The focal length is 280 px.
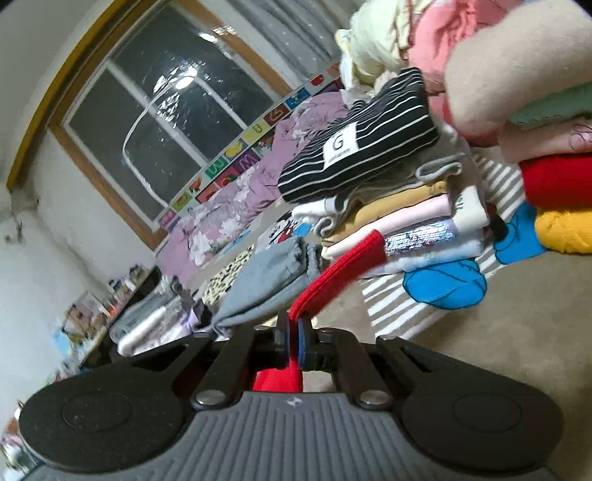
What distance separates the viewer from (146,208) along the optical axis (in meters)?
1.82

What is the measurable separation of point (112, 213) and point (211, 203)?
0.89 m

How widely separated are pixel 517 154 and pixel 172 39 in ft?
6.77

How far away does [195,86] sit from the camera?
1.51m

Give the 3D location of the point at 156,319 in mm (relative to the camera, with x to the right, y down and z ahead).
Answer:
(-336, 189, 593)

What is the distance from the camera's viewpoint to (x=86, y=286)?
1870mm

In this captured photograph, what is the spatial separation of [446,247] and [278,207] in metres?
1.00

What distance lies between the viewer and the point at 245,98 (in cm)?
158.7

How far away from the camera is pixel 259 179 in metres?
1.48

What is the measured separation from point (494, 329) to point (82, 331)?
7.339 ft

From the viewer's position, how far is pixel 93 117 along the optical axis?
5.113ft

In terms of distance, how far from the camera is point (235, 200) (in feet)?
4.99

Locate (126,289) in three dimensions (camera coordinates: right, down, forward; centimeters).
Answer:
(-120.4, 33.9, 170.7)

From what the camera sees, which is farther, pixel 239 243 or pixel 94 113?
pixel 94 113

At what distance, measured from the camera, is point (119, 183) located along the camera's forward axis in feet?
5.76

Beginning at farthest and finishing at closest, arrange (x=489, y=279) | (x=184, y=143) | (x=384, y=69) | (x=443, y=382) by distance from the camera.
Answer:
(x=184, y=143)
(x=384, y=69)
(x=489, y=279)
(x=443, y=382)

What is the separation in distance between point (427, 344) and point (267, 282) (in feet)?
0.99

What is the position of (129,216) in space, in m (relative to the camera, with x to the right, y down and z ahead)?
(-1.247, -0.193, 1.832)

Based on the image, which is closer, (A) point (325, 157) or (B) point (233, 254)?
(A) point (325, 157)

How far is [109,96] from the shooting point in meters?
1.51

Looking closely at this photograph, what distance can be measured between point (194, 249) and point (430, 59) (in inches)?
57.72

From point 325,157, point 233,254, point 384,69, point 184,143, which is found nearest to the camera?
point 325,157
